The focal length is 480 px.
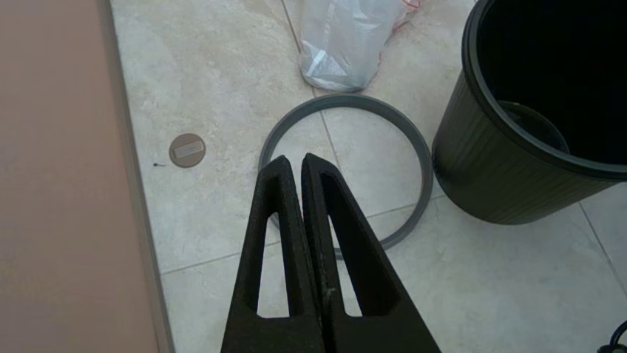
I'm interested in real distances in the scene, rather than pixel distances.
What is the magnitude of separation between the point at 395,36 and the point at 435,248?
337 mm

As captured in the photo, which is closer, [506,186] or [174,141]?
[506,186]

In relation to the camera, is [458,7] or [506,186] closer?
[506,186]

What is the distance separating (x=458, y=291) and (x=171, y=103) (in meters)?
0.495

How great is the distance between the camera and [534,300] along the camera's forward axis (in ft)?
2.149

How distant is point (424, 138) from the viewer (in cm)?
72.4

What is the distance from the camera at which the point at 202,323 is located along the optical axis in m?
0.609

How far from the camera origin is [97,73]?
64.4cm

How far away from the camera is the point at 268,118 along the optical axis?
0.731m

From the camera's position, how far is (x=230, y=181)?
2.262 feet

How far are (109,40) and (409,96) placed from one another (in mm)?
471

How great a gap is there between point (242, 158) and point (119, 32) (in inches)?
12.39

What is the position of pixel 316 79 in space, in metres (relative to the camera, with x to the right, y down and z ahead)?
(0.003, -0.145, 0.729)

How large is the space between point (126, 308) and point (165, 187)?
0.211 metres

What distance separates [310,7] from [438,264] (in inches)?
15.94

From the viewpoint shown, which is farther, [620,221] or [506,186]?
[620,221]

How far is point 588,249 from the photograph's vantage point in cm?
68.3

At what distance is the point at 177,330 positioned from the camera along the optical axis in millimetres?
603

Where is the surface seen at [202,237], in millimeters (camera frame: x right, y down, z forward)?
(-155, 84, 654)

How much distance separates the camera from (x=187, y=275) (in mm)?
631

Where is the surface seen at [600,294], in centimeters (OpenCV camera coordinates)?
(36.9, 15.5, 66.3)
